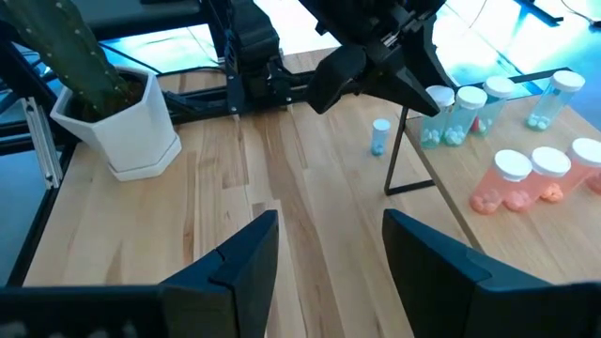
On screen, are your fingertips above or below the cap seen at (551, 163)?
below
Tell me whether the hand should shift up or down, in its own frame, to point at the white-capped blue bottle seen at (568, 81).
up
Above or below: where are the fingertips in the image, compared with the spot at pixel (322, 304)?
above
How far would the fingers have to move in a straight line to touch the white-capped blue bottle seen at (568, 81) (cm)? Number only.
32.5
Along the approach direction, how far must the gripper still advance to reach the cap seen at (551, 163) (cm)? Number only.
12.3
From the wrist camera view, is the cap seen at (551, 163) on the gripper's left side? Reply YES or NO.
NO
